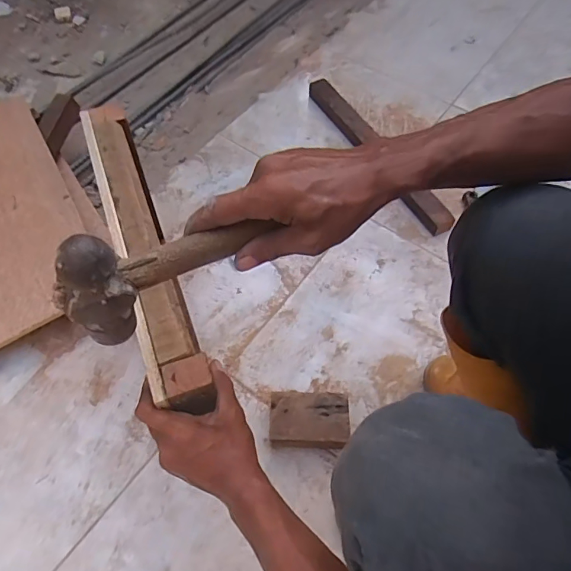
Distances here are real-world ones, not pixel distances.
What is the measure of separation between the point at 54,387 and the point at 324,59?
945 mm

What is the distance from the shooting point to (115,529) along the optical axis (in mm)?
586

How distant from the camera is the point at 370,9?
3.950 feet

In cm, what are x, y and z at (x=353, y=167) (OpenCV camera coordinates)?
(4.7, -8.1, 30.1)

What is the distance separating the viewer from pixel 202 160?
92.8 cm

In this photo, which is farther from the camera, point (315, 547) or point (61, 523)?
point (61, 523)

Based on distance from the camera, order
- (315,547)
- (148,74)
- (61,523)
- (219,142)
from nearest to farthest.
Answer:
(315,547) → (61,523) → (219,142) → (148,74)

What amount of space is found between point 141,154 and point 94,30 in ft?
1.55

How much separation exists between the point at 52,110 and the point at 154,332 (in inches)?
26.44

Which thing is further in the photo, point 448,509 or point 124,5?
point 124,5

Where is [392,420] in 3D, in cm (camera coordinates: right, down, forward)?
(6.4, 8.1, 26.3)

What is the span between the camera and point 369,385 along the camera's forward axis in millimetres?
685

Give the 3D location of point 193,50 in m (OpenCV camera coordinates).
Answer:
(-0.237, -0.605, 1.127)

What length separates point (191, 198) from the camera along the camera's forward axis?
880 millimetres

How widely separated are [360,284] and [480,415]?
0.54 metres

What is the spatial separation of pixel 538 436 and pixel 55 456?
24.36 inches

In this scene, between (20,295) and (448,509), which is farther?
(20,295)

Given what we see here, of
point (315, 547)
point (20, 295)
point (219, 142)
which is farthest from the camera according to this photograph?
point (219, 142)

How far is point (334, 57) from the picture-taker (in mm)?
1089

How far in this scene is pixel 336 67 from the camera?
1.07 metres

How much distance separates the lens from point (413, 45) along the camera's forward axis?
111.7 cm

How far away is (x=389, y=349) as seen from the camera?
0.71 meters

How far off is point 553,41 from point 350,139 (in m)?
0.70
